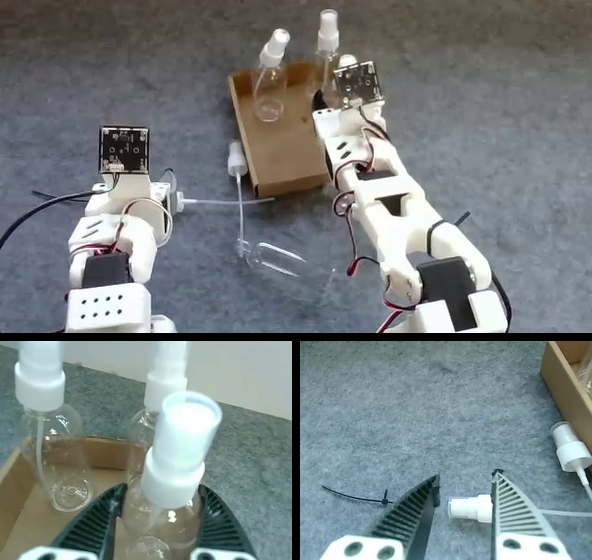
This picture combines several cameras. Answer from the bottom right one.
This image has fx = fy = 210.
Q1. Is it pixel (554, 401) or pixel (577, 526) that's farther from the camera? Reply in plain English.
A1. Of pixel (554, 401) and pixel (577, 526), the one farther from the camera is pixel (554, 401).

Q2. Of pixel (464, 381) and pixel (322, 366), which sits deeper in the scene? Reply in plain English.
A2. Depth comparison of pixel (464, 381) and pixel (322, 366): the farther is pixel (322, 366).

Q3. Estimate the distance that separates pixel (384, 440) and pixel (577, 526). Roughly is fine. Reply in plain English.
A3. The vector from pixel (384, 440) to pixel (577, 526) has a length of 197 mm.

Q4. How far back from the lens is pixel (490, 373)? Roughly is fine. Reply in plain English.
A4. The depth of pixel (490, 373) is 239 mm.

